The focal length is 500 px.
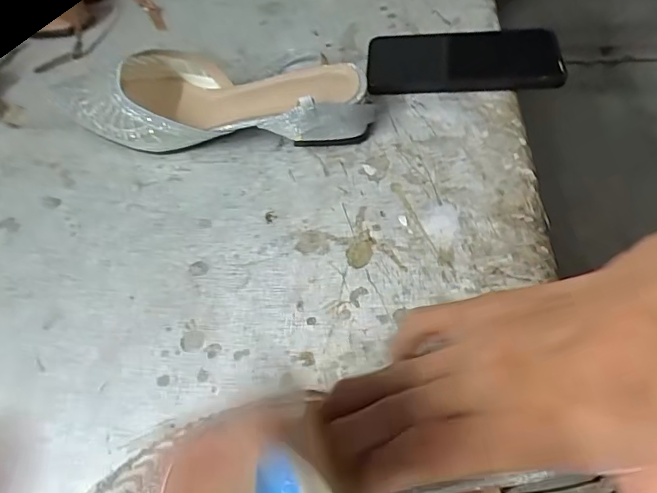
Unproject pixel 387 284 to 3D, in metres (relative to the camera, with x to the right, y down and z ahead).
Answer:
(0.036, 0.023, 0.306)

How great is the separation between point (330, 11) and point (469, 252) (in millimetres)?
314

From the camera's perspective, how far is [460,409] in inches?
7.84

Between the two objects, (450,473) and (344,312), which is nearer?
(450,473)

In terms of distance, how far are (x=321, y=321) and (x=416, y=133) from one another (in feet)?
0.571

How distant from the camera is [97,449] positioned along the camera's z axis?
0.853 feet

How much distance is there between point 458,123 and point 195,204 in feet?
0.676

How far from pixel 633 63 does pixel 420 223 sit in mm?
1483

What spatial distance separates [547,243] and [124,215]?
0.942 feet

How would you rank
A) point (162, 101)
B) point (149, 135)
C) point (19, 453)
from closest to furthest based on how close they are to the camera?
1. point (19, 453)
2. point (149, 135)
3. point (162, 101)

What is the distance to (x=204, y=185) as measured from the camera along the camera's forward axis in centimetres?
37.0

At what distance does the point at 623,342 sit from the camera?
18.6 cm

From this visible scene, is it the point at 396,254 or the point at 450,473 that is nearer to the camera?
the point at 450,473

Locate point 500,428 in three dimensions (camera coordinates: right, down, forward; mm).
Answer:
(65, 68, 188)

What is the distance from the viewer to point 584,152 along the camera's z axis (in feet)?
5.167

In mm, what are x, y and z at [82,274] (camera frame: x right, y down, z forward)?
(-162, 18, 330)

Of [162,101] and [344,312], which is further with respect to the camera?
[162,101]

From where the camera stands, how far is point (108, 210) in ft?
1.191

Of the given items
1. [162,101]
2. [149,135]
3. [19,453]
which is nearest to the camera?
[19,453]

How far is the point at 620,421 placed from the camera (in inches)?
7.02

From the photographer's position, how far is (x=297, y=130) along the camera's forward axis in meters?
0.358

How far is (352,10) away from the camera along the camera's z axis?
19.14 inches

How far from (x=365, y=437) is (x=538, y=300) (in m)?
0.095
